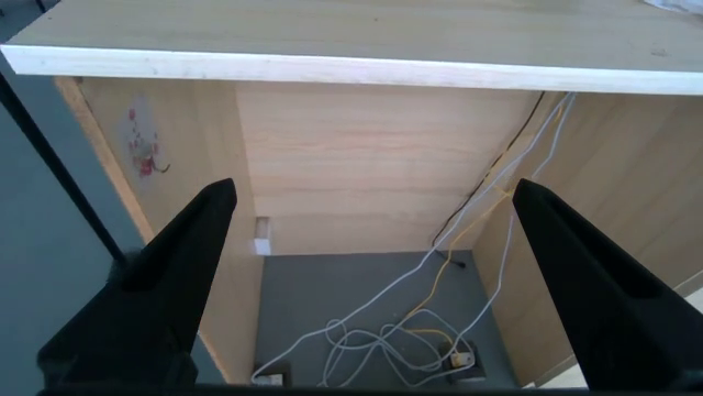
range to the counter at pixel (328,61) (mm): 228
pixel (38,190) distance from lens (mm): 1300
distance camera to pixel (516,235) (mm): 1069
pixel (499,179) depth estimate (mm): 1069
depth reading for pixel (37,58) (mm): 219
